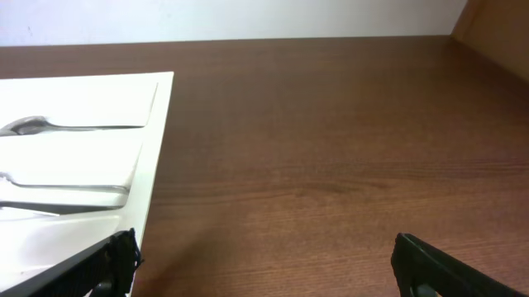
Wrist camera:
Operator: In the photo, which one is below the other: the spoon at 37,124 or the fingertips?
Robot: the fingertips
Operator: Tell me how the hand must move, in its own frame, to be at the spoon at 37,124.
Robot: left by 29.4 cm / down by 4.6 cm / forward by 25.3 cm
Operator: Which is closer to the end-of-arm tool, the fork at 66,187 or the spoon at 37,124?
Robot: fork
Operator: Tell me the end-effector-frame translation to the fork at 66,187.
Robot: left by 20.6 cm / down by 8.3 cm / forward by 16.3 cm
